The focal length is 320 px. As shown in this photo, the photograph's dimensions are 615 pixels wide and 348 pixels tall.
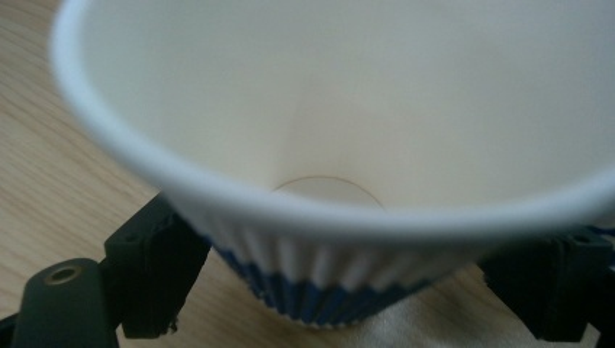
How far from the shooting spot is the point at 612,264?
62mm

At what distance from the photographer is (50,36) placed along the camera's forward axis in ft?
0.637

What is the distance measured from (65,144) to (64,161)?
1.1cm

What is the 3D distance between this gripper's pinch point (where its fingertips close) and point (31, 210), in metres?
0.119

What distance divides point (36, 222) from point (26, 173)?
0.092 ft

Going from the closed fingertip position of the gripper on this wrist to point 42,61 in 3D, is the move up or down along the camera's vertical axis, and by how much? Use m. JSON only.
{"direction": "up", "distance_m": 0.071}

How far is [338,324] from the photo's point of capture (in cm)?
9.9

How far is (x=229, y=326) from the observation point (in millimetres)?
102

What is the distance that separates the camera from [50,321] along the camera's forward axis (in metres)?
0.046

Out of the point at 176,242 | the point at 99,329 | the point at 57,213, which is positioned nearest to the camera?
the point at 99,329

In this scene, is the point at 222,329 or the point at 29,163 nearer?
the point at 222,329

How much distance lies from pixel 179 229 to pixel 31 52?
0.195m

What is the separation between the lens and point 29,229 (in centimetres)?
11.9

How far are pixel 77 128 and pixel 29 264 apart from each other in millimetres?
67

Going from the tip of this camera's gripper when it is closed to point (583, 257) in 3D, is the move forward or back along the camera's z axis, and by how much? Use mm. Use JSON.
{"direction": "back", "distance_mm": 53}

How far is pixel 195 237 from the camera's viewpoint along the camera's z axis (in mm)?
76

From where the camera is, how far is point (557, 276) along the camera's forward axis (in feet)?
0.202

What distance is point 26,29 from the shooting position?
0.651 ft

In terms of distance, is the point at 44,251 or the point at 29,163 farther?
the point at 29,163

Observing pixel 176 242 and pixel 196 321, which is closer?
pixel 176 242

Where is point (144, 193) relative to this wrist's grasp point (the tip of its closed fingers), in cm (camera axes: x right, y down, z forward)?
(-7.6, 0.2, 1.7)

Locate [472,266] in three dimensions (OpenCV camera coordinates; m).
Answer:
(0.061, 0.034, 0.116)

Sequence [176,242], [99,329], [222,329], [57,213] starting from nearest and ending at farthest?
1. [99,329]
2. [176,242]
3. [222,329]
4. [57,213]

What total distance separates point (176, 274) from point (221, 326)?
0.043 m

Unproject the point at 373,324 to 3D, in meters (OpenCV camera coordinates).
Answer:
(0.022, 0.049, 0.103)

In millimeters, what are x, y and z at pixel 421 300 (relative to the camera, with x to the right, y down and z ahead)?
(39, 44, 108)
